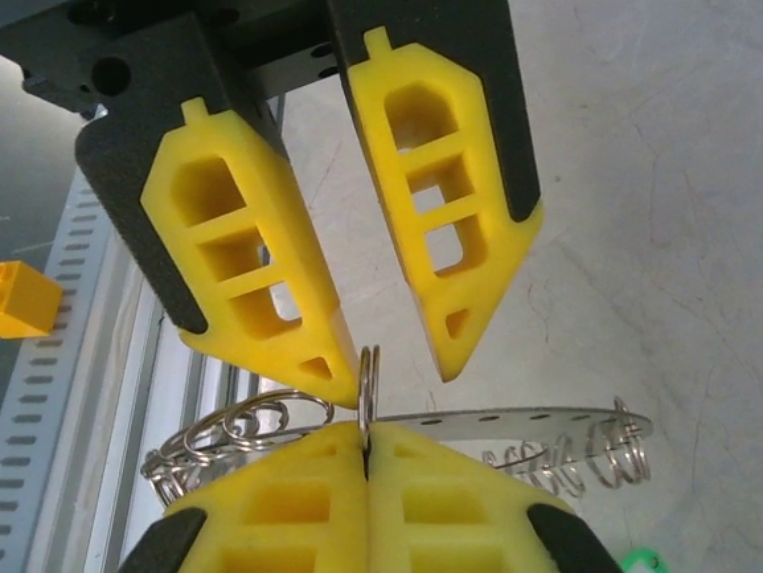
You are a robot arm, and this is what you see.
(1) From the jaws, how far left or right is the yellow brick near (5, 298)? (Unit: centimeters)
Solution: 19.2 cm to the left
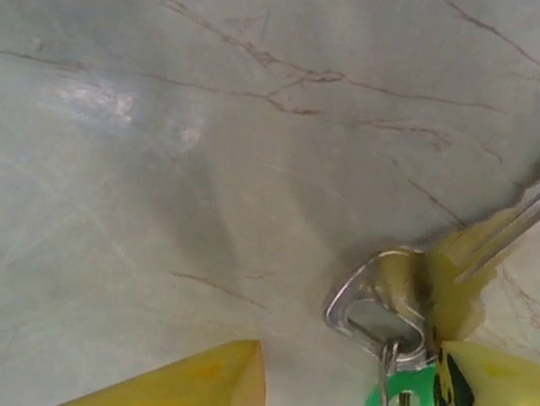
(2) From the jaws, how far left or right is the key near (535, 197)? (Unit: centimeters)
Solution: 2.7 cm to the right
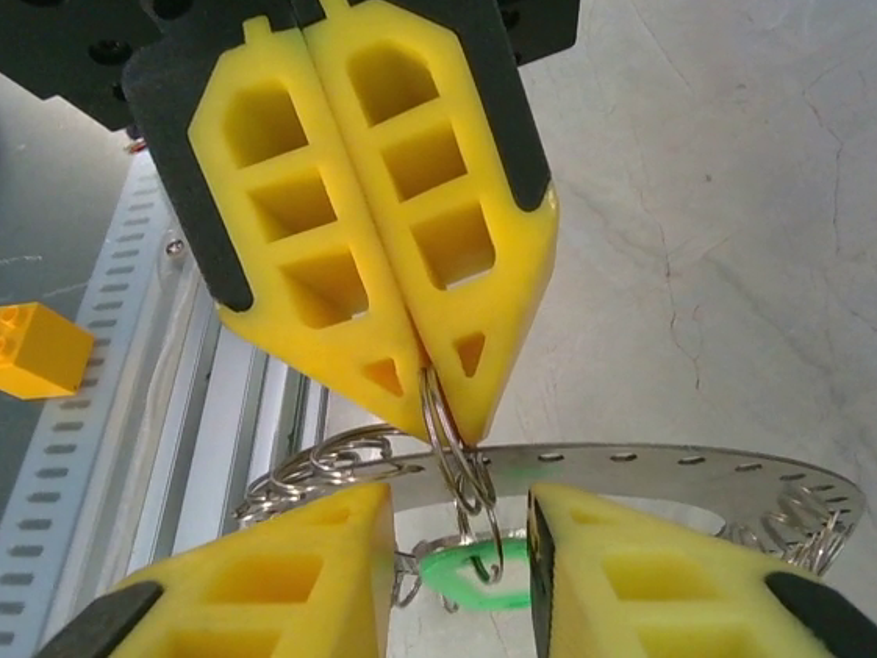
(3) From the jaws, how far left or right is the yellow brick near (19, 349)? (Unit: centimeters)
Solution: 19.2 cm to the left
